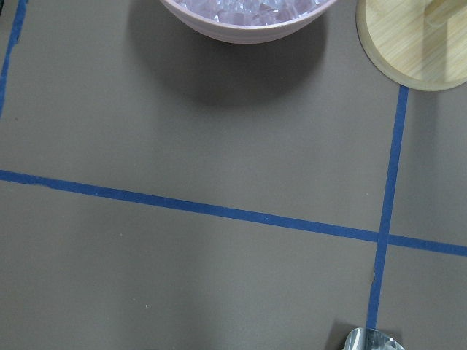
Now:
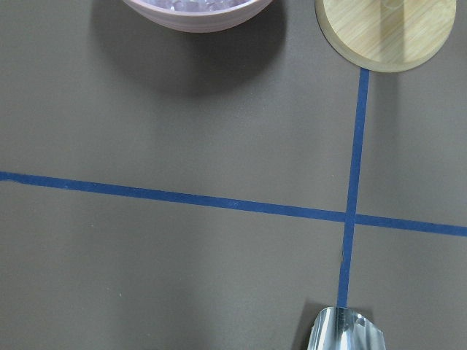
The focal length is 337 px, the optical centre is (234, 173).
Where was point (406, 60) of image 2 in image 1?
[448, 79]
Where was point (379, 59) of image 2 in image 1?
[420, 77]
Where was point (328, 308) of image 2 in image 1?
[358, 329]
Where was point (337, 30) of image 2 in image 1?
[378, 45]
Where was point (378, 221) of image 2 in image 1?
[411, 242]
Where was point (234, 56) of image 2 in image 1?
[272, 67]
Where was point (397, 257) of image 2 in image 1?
[429, 281]
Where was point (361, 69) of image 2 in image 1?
[401, 87]
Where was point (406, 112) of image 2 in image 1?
[444, 132]
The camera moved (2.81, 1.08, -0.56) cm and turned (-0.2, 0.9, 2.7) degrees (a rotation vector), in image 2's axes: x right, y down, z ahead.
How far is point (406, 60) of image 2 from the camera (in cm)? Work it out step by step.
In image 1: (448, 79)
Lens distortion: small
With the camera's turn undone = (448, 79) rotated by (0.2, -0.9, -2.7) degrees = (436, 69)
Shift in x = 436 - 406 = 30 px
Pixels from centre = 436 - 234 = 202 px
Depth = (focal length × move right - pixels from centre × move ahead) / shift = (337 × 2.81 - 202 × (-0.56)) / 30 = (946.97 - (-113.12)) / 30 = 1060.09 / 30 = 35.3 cm
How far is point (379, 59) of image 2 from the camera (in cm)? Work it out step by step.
In image 1: (420, 77)
Lens distortion: small
With the camera's turn undone = (420, 77) rotated by (0.2, -0.9, -2.7) degrees = (409, 68)
Shift in x = 409 - 379 = 30 px
Pixels from centre = 409 - 234 = 175 px
Depth = (focal length × move right - pixels from centre × move ahead) / shift = (337 × 2.81 - 175 × (-0.56)) / 30 = (946.97 - (-98)) / 30 = 1044.97 / 30 = 34.8 cm
